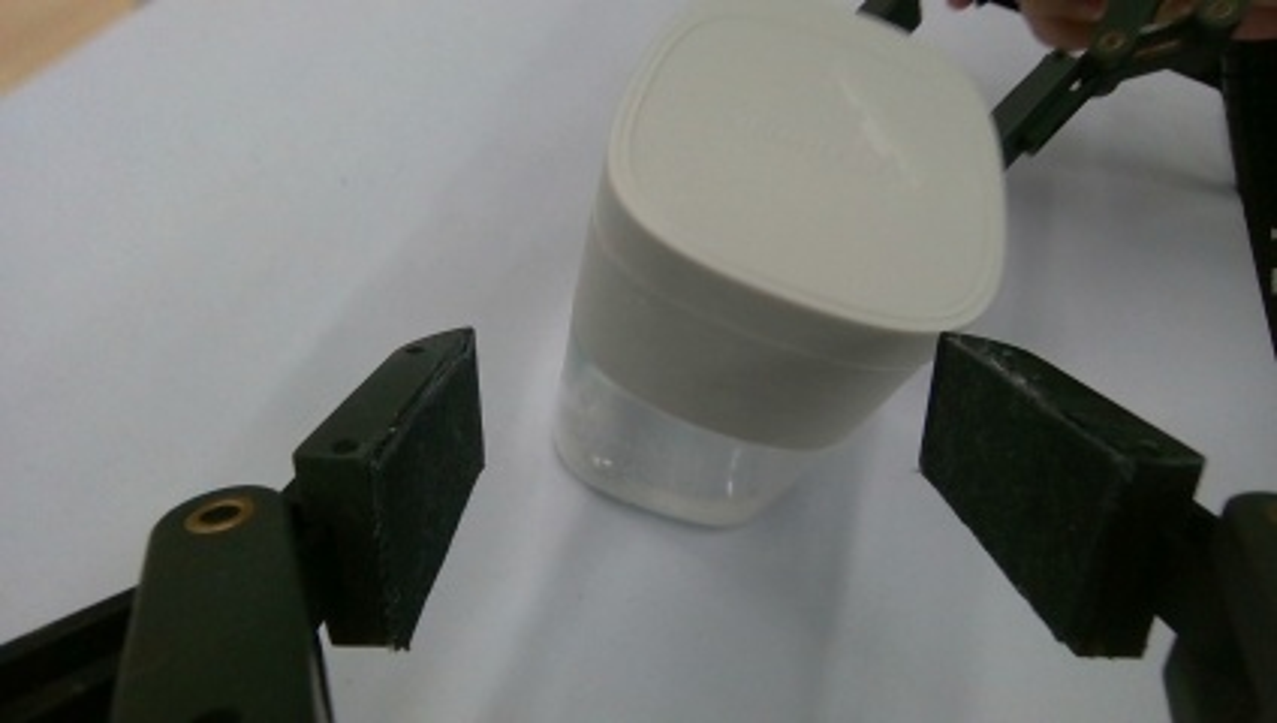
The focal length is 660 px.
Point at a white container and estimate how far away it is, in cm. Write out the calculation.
Location: (796, 242)
Endpoints: (591, 223), (978, 313)
Size in the image = √((978 - 591)² + (313 - 223)²) = 397 px
Actual size ≈ 6.6 cm
Distance from the camera = focal length × actual size / size in the image = 660 × 6.6 / 397 = 11.0 cm
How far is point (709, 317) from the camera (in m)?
0.111
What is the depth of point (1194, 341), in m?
0.279
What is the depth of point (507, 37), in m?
0.299
